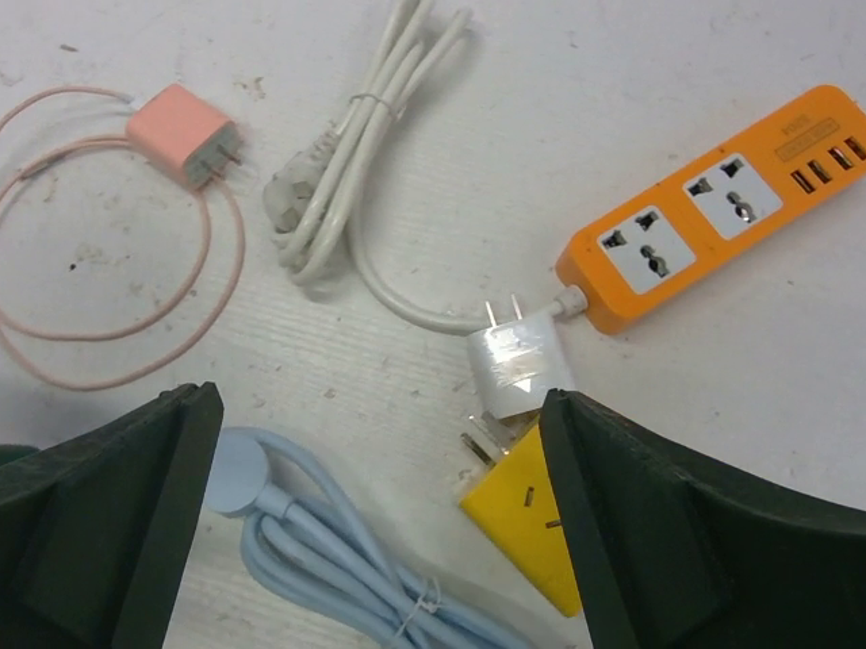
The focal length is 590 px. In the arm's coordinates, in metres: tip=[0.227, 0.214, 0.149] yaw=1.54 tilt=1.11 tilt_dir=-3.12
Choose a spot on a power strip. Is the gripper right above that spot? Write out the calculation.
Power strip: pixel (809, 149)
Where the gripper would land: (410, 428)
Gap right in the picture ~ 0.192 m
Gap up in the picture ~ 0.128 m
Picture right, in the arm's axes = (cos(yaw), sin(yaw)) = (cos(1.54), sin(1.54)) = (0.031, 1.000)
Picture up, in the arm's axes = (-sin(yaw), cos(yaw)) = (-1.000, 0.031)
Move = gap right * picture right + gap up * picture up = 0.192 * (0.031, 1.000) + 0.128 * (-1.000, 0.031) = (-0.122, 0.196) m
New position = tip + move = (0.227, 0.214) + (-0.122, 0.196) = (0.105, 0.410) m
Length of the move = sqrt((-0.122)**2 + 0.196**2) = 0.231 m
Lined up (within 0.02 m)? 0.231 >= 0.02, so no
